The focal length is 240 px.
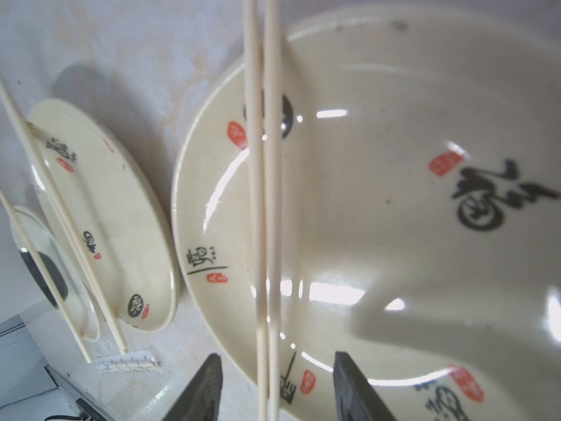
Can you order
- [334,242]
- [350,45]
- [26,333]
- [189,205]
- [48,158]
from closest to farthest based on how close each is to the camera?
[350,45] → [334,242] → [189,205] → [48,158] → [26,333]

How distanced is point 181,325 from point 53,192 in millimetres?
126

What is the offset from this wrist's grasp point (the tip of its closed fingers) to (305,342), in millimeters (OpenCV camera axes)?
(12, 6, 22)

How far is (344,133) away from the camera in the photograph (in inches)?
3.06

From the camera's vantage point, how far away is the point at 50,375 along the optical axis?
25.13 inches

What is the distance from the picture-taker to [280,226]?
9.8cm

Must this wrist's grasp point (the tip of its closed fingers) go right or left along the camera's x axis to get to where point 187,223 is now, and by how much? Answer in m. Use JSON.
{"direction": "left", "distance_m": 0.046}

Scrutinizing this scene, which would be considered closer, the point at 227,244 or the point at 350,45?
the point at 350,45

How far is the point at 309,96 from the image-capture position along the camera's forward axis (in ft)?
0.26

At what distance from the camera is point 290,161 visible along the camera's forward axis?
0.298 ft

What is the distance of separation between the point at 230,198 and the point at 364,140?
6.1 cm

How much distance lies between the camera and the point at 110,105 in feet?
0.46

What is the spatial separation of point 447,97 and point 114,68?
15.1cm

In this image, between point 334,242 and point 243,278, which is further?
point 243,278

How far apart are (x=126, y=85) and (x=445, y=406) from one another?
0.648 feet

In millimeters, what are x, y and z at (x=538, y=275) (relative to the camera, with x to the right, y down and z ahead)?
(71, 17, 64)

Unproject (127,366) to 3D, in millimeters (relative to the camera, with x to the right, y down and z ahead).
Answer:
(-192, 183, 286)

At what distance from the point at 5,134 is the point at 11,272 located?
158mm

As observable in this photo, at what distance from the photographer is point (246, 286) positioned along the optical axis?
12.4 centimetres

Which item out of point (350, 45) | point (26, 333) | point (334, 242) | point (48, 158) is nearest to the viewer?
point (350, 45)

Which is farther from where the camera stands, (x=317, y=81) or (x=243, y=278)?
(x=243, y=278)

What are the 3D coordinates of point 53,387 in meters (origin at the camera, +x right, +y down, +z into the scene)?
(-0.648, 0.469, 0.642)

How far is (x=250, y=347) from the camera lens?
131 mm

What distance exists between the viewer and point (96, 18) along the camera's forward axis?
12.2cm

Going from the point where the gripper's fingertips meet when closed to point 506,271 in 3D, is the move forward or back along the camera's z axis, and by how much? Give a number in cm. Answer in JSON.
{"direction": "back", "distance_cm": 2.5}

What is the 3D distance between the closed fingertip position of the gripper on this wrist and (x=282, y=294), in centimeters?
2.7

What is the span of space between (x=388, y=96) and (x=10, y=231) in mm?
409
